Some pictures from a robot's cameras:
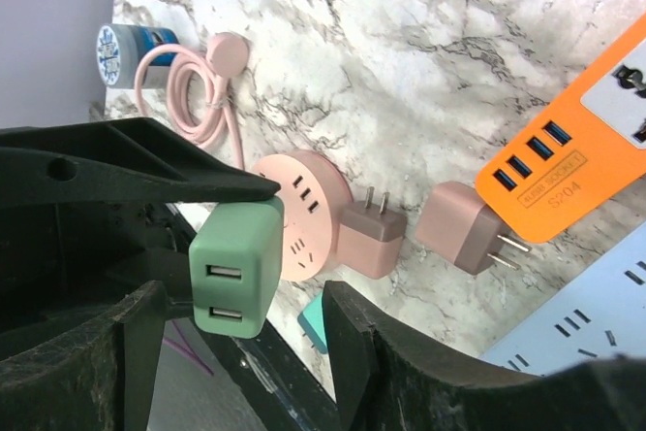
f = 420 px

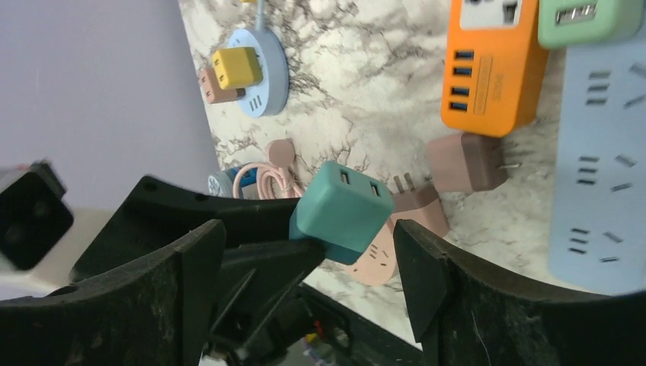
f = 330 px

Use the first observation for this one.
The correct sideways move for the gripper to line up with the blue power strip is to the right.
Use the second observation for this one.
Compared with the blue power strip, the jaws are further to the left in the image.
